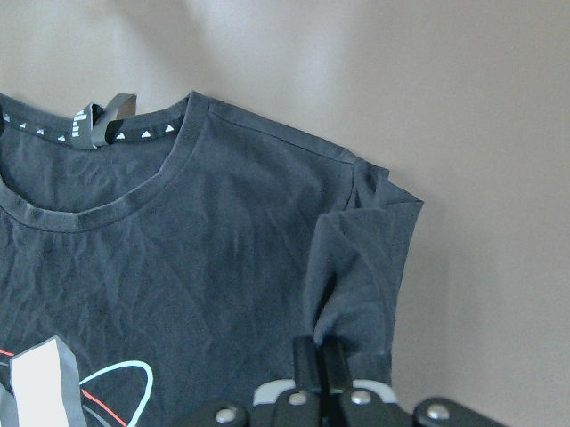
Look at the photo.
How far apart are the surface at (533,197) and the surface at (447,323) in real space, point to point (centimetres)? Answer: Somewhere around 9.0 centimetres.
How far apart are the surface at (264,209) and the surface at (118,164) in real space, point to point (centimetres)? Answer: Somewhere around 11.2 centimetres.
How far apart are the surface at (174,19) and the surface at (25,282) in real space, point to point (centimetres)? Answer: Somewhere around 22.4 centimetres.
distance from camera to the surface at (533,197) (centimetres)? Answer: Roughly 24.2 centimetres from the viewpoint.
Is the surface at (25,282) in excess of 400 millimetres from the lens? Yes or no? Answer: no
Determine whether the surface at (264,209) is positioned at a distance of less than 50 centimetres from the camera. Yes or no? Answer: yes
